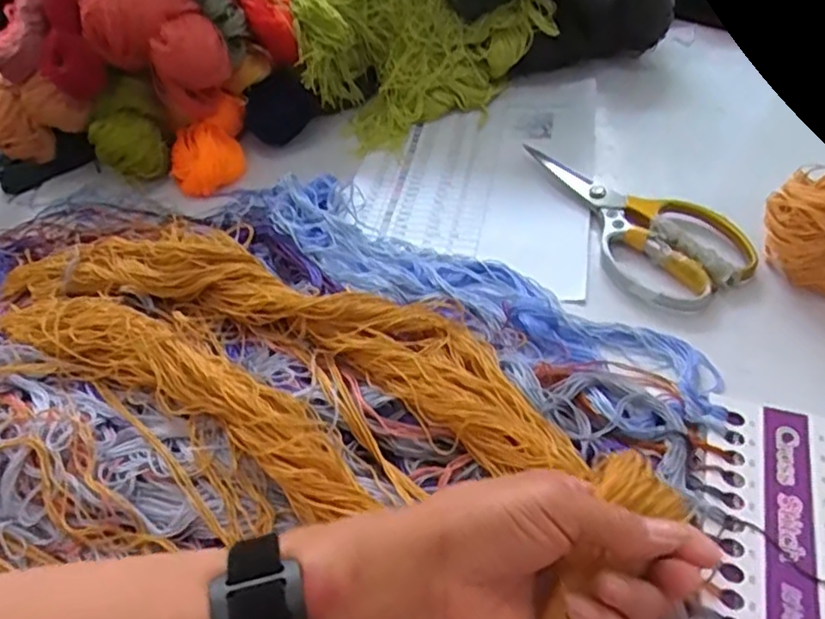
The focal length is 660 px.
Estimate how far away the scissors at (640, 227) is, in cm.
52.1
